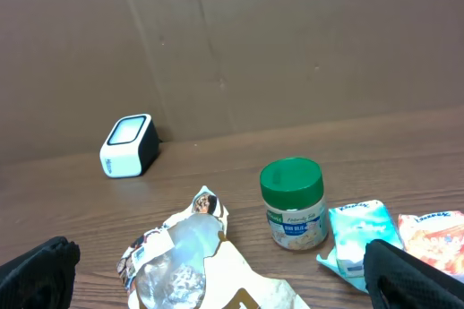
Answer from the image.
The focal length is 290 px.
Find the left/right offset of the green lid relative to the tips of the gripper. Right by 2.6 inches.
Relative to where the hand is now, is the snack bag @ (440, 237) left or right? Right.
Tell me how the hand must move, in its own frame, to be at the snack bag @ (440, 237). Right by 6.8 inches, down by 3.6 inches and forward by 4.3 inches.
